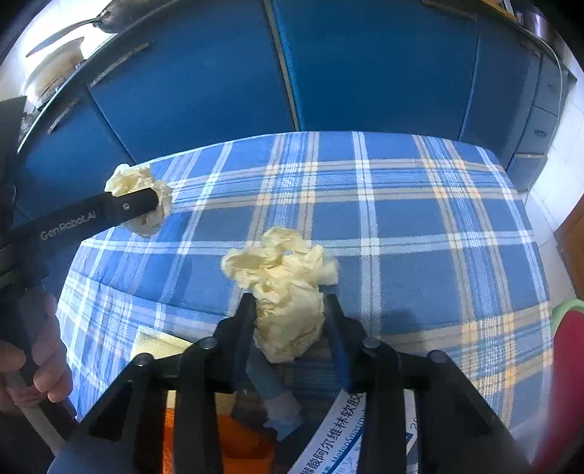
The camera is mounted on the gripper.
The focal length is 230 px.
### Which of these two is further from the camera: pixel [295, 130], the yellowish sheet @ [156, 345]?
Pixel [295, 130].

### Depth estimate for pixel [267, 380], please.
0.101m.

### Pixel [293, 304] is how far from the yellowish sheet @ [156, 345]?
0.098m.

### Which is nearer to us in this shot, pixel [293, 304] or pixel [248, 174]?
Pixel [293, 304].

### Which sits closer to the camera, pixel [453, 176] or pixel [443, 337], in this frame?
Pixel [443, 337].

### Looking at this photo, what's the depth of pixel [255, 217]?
0.185m.

